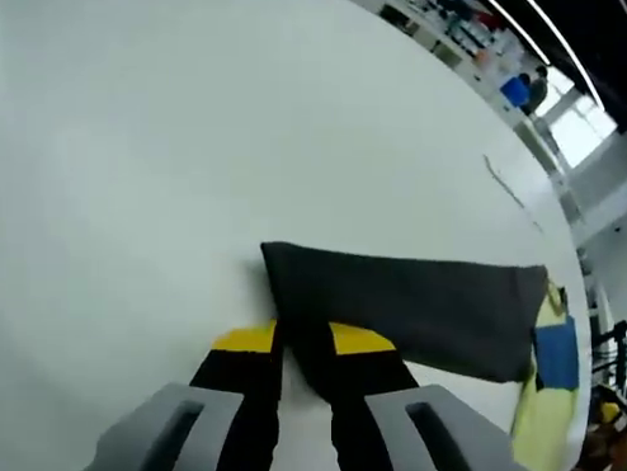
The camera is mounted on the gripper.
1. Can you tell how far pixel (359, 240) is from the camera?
roughly 20.3 cm
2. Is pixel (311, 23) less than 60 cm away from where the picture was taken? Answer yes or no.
yes
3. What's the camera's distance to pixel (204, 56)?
roughly 23.2 cm
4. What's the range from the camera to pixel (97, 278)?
roughly 10.9 cm
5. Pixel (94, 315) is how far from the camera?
roughly 10.1 cm
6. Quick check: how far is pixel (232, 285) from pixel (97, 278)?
roughly 8.0 cm
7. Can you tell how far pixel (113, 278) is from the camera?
roughly 11.4 cm
